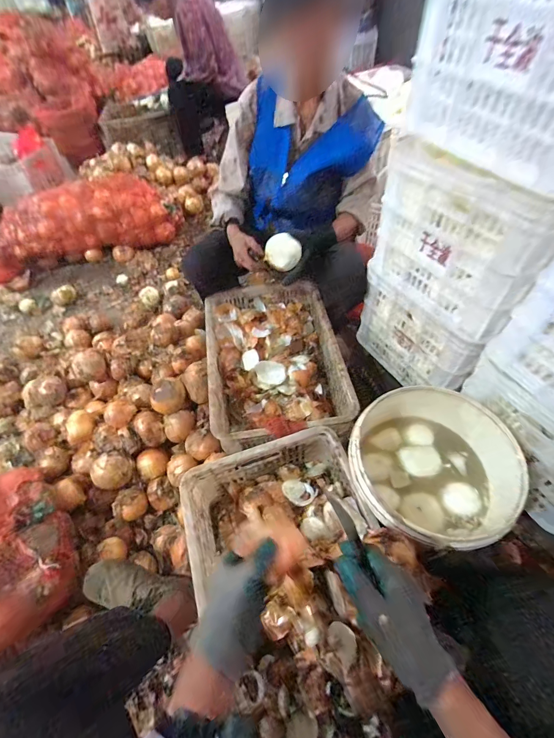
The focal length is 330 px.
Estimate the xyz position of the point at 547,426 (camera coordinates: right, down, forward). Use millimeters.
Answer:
(502, 106, 617)

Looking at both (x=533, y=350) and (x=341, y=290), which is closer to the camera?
(x=533, y=350)

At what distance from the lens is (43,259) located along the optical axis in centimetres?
154.2

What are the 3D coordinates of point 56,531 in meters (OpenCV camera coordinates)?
(-0.524, 0.385, 0.789)

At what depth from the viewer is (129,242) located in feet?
5.31

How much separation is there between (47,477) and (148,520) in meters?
0.30

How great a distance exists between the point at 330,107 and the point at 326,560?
1.06m

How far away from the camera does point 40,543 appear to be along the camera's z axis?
2.351ft

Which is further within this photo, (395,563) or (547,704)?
(547,704)

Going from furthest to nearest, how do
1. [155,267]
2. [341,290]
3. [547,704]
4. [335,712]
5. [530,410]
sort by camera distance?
[155,267], [341,290], [547,704], [530,410], [335,712]

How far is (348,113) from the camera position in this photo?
2.906ft

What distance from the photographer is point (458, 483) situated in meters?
0.72

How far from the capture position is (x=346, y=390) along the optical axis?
2.769ft

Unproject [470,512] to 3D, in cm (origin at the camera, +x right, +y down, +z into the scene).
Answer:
(40.0, 29.7, 68.7)

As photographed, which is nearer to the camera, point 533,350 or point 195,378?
point 533,350

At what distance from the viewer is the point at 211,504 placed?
33.15 inches

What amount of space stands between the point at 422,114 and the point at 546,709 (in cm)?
120.1

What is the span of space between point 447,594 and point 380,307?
75.5 cm

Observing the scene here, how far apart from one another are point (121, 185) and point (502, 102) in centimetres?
164.0

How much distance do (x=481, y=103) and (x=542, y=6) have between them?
0.341 feet

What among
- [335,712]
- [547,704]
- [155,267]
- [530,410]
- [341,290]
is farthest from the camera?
[155,267]

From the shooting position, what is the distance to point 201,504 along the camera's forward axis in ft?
2.54

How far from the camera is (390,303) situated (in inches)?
33.91
